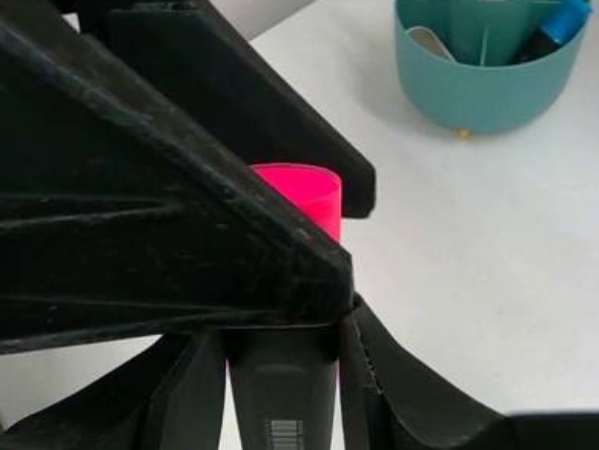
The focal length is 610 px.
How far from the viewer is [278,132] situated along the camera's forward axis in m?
0.154

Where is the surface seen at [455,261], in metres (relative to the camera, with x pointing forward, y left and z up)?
(0.465, -0.120, -0.028)

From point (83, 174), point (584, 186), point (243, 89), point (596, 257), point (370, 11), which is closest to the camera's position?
point (83, 174)

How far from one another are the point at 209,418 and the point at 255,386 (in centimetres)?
3.1

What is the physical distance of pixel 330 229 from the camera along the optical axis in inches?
4.98

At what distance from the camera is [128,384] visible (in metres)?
0.090

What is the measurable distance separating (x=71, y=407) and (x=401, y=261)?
405 millimetres

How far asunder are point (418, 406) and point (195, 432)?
39mm

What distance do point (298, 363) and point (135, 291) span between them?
1.63 inches

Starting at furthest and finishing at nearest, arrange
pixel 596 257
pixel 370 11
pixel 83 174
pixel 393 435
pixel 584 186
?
pixel 370 11 > pixel 584 186 > pixel 596 257 > pixel 83 174 > pixel 393 435

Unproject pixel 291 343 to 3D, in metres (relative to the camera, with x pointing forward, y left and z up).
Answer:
(0.133, 0.002, -0.026)

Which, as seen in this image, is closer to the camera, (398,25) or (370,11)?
(398,25)

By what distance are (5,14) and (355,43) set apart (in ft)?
1.770

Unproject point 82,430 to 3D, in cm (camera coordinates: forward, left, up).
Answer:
(7.0, 2.5, -2.4)

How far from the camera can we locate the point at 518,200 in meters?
0.483

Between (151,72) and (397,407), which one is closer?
(397,407)

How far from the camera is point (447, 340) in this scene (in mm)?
434

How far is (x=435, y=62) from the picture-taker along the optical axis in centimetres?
45.1

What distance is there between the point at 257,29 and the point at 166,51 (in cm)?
53.7

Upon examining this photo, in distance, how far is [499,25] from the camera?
1.484ft

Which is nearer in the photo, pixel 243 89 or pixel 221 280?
pixel 221 280

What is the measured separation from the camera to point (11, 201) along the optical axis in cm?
10.8

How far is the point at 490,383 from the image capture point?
0.415 m
